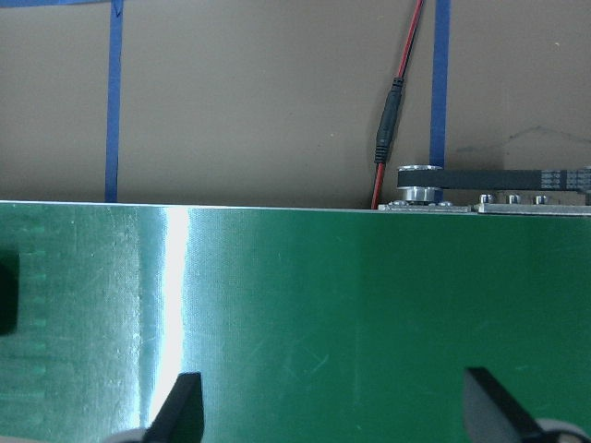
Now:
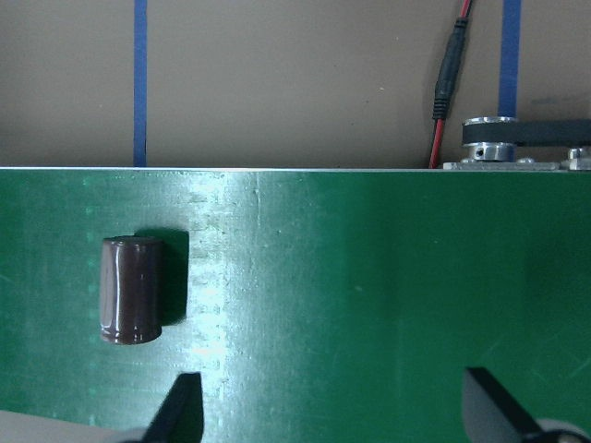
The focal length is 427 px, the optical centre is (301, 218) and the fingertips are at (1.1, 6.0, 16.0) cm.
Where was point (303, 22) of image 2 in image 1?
[263, 75]
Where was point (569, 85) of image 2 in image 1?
[487, 137]
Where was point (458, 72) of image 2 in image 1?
[396, 123]
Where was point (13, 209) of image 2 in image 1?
out of view
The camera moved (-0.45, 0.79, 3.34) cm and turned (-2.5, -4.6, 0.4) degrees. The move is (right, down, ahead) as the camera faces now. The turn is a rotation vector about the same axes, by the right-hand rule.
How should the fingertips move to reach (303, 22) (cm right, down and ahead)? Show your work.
In image 1: (263, 75)
Lens distortion: small
With the camera's turn undone = (263, 75) rotated by (2.5, 4.6, -0.4) degrees = (296, 55)
Disparity in y = 55 - 22 = 33 px
Pixels from centre = 55 - 218 = -163 px
Depth = (focal length * move down - pixels from centre * move ahead) / disparity = (427 * 0.79 - (-163) * 3.34) / 33 = (337.33 - (-544.42)) / 33 = 881.75 / 33 = 26.7 cm
Right of the camera = (x - centre x) * depth / focal length = (303 - 301) * 26.7 / 427 = 0.1 cm
Down from the camera = (y - centre y) * depth / focal length = (22 - 218) * 26.7 / 427 = -12.3 cm
From the fingertips = (right, down, depth) - fingertips = (0.1, -12.3, 26.7) - (1.1, 6.0, 16.0) = (-1.0, -18.3, 10.7) cm
Is that point where the fingertips would close? no
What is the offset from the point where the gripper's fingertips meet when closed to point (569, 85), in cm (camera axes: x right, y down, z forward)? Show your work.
In image 1: (487, 137)
Lens distortion: small
With the camera's turn undone = (487, 137) rotated by (2.5, 4.6, -0.4) degrees = (531, 112)
Disparity in x = 531 - 569 = -38 px
Pixels from centre = 531 - 301 = 230 px
Depth = (focal length * move right - pixels from centre * move ahead) / disparity = (427 * (-0.45) - 230 * 3.34) / (-38) = (-192.15 - 768.2) / (-38) = -960.35 / (-38) = 25.3 cm
Right of the camera ~ 16.0 cm
Down from the camera ~ -8.0 cm
From the fingertips = (right, down, depth) - fingertips = (16.0, -8.0, 25.3) - (1.1, 6.0, 16.0) = (14.9, -14.0, 9.3) cm
Is that point where the fingertips would close? no
